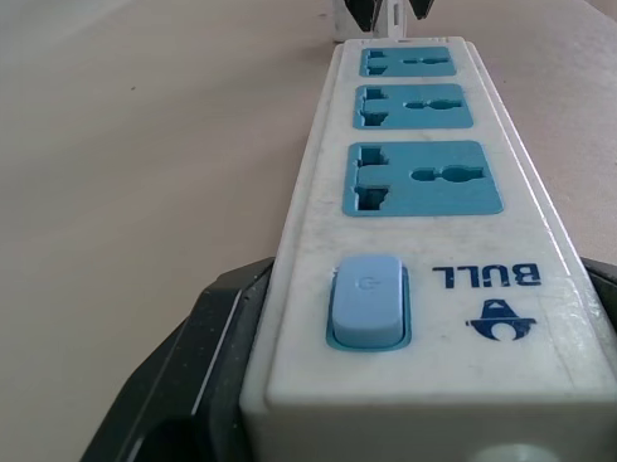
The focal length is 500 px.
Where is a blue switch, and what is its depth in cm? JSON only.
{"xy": [369, 302], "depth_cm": 7.4}
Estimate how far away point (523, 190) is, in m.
0.106
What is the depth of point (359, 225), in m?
0.096
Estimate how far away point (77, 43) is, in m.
0.352
